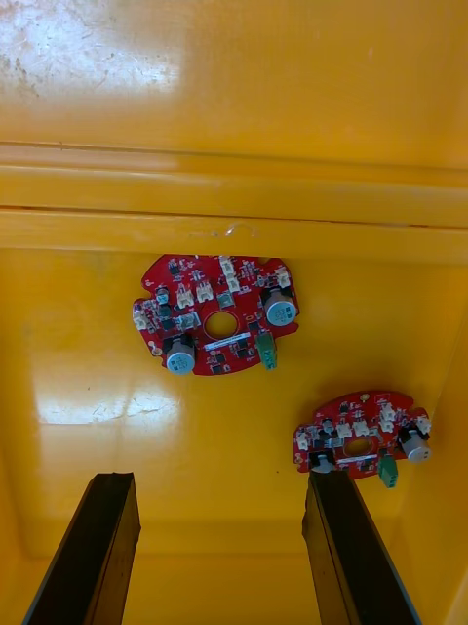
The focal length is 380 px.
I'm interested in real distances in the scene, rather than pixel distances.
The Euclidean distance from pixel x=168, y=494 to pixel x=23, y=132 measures 0.25 m.
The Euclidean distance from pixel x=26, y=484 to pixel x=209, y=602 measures 0.17 m.
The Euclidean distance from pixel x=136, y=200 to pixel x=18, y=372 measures 0.16 m.
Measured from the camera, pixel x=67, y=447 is 0.26 m away.
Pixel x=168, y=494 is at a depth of 0.29 m.
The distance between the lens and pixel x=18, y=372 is 0.24 m.
